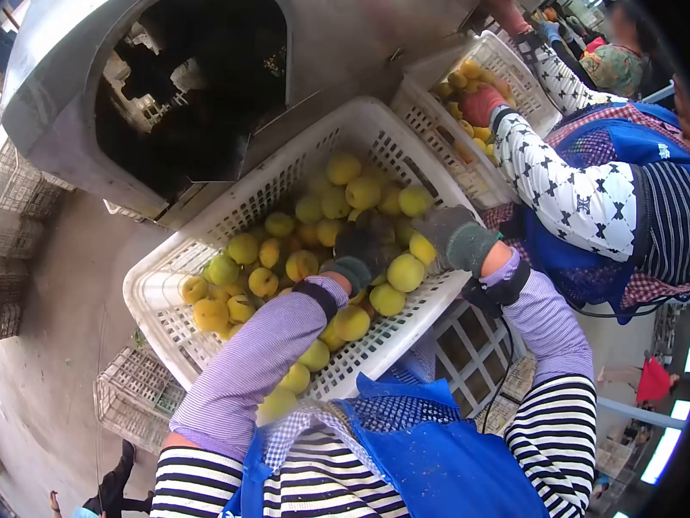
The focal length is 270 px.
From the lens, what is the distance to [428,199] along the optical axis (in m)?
0.44

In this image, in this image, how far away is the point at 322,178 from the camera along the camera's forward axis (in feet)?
1.66

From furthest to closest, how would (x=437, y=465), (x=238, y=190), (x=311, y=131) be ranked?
1. (x=311, y=131)
2. (x=238, y=190)
3. (x=437, y=465)

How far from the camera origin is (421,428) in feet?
0.71

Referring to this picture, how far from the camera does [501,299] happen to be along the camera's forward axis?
30.1 cm

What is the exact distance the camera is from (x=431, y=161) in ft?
1.35

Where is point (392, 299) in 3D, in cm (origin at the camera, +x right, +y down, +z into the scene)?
(8.4, 7.1, 45.3)

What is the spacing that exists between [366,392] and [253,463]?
0.546 feet

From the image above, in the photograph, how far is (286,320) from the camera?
288 millimetres

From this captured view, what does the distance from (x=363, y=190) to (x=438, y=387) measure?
0.35m

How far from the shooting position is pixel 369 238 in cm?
42.1

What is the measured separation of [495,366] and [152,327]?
1.81 meters

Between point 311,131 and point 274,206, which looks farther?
point 274,206

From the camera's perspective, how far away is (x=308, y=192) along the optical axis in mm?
520

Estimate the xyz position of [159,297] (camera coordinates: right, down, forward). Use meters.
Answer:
(-0.312, 0.067, 0.364)

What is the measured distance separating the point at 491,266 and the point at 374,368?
0.695ft

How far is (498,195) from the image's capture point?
46.7cm

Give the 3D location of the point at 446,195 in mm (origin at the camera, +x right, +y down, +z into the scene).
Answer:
(178, -109, 427)

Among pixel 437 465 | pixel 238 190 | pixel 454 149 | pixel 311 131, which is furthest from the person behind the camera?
pixel 454 149

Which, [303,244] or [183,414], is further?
[303,244]

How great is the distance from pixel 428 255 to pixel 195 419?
1.346 feet

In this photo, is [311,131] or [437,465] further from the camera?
[311,131]

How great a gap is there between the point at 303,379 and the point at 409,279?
9.67 inches
